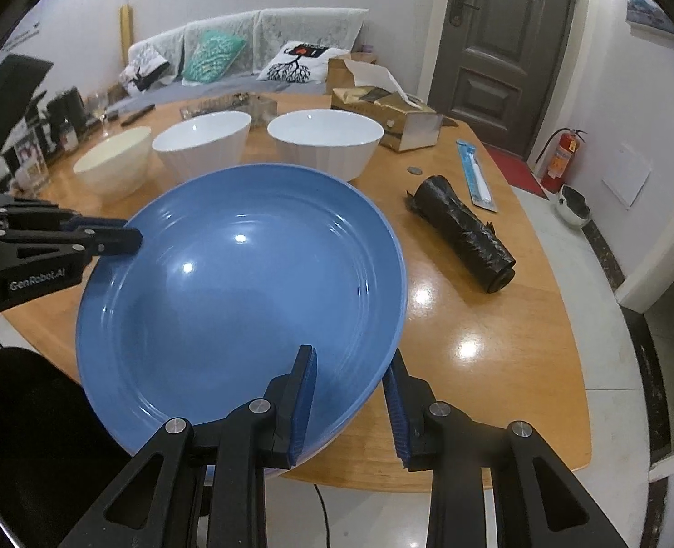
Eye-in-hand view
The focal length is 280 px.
What depth does the camera see the surface at (377, 420) at?
A. 23.4 centimeters B. 15.0 centimeters C. 36.5 centimeters
B.
What depth does the camera see the surface at (234, 268) at?
A. 38.3 centimeters B. 26.2 centimeters C. 18.0 centimeters
C.
What depth does the camera see the surface at (416, 52) at?
A. 447.1 centimeters B. 239.7 centimeters C. 128.4 centimeters D. 834.3 centimeters
C.
What depth does the camera see the surface at (194, 210) at?
A. 7.7 centimeters B. 19.1 centimeters C. 12.1 centimeters
B.
